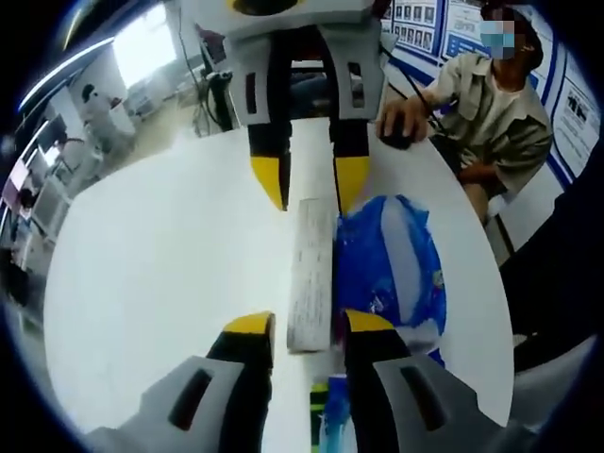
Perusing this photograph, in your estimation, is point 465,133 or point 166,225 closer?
point 166,225

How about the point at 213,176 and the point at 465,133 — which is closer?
the point at 213,176

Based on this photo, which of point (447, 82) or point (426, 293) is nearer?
point (426, 293)

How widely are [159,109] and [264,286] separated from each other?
15.287ft

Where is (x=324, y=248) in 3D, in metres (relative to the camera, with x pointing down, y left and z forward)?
(0.017, -0.010, 0.140)

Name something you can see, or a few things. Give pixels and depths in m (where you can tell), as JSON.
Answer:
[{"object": "crumpled blue soft pack", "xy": [392, 260], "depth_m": 0.141}, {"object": "white round table", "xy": [152, 283], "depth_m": 0.190}, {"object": "beige shirt", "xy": [495, 104]}]

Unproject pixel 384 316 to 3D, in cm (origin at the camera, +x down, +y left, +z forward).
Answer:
(6.5, -5.3, 12.4)

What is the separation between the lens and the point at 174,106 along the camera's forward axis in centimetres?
256.3

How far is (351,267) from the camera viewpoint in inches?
5.79

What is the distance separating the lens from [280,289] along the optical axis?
0.19m

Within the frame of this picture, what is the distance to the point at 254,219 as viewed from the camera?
9.14 inches

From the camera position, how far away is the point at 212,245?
21.5cm

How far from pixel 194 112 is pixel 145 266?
288.0 cm

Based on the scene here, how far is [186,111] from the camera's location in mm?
2238

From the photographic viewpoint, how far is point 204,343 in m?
0.16

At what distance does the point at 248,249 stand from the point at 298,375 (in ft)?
0.46

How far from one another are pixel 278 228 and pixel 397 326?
0.16m

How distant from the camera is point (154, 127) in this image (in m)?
2.17
